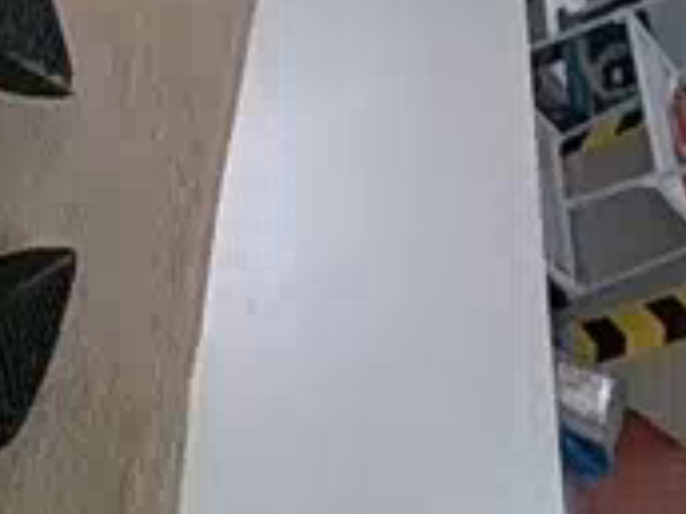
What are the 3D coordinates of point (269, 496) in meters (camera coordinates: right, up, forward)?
(-0.021, -0.070, 0.264)

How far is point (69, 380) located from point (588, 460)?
6.553 feet

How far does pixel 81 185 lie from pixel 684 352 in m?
2.234

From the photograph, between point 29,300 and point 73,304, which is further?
point 73,304

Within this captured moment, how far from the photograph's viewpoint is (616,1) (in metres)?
2.749

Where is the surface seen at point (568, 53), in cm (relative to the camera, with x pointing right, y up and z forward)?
(74.5, 67.1, 278.5)

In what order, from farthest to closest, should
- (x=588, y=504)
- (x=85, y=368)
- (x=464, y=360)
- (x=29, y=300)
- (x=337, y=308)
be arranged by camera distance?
(x=588, y=504), (x=464, y=360), (x=337, y=308), (x=85, y=368), (x=29, y=300)

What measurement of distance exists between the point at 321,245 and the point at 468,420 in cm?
9.8

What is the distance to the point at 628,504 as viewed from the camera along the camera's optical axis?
2382mm

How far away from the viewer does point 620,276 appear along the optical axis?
7.306ft

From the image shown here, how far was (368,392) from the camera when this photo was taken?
31.5 centimetres

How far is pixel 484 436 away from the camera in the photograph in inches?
14.22

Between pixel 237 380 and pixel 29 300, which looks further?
pixel 237 380

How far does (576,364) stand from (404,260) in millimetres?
1847

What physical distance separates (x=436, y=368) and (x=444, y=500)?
0.051m

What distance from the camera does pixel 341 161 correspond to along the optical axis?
1.145 ft

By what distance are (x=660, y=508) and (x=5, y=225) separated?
2.617 m

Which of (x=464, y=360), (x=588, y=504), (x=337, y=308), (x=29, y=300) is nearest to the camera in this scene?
(x=29, y=300)

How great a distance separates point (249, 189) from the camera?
0.302 metres

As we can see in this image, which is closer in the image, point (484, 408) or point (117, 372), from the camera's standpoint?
point (117, 372)

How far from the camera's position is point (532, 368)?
0.411 m

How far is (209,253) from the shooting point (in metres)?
0.278

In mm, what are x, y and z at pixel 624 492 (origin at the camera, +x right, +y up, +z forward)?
(764, -634, 2392)
